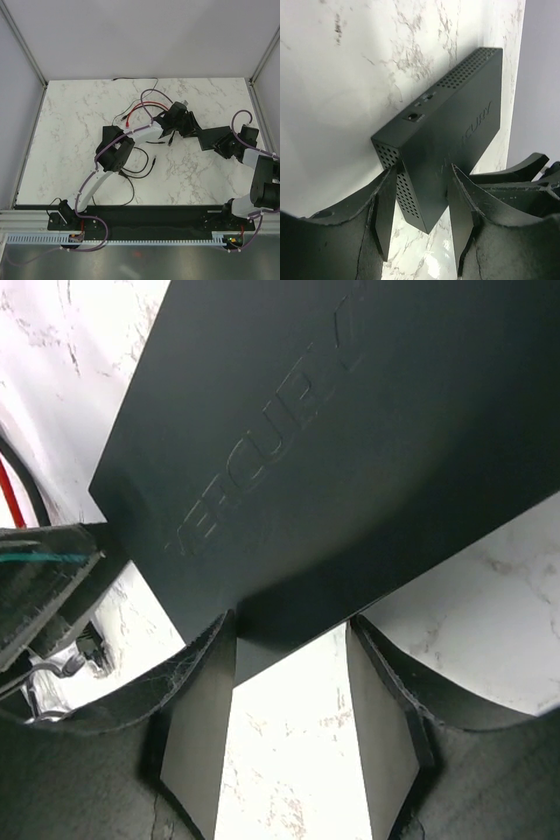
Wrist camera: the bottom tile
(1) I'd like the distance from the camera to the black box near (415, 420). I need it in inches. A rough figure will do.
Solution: Maybe 4 in.
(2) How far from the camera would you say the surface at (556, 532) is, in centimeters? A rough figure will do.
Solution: 10 cm from the camera.
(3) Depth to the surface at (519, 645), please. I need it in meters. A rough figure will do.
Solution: About 0.12 m from the camera.
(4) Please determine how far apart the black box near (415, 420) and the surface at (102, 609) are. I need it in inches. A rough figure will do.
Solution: Approximately 9 in.
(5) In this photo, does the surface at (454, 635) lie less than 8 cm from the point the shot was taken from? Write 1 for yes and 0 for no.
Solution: 0
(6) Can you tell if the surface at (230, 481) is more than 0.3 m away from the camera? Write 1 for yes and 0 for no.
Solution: 0
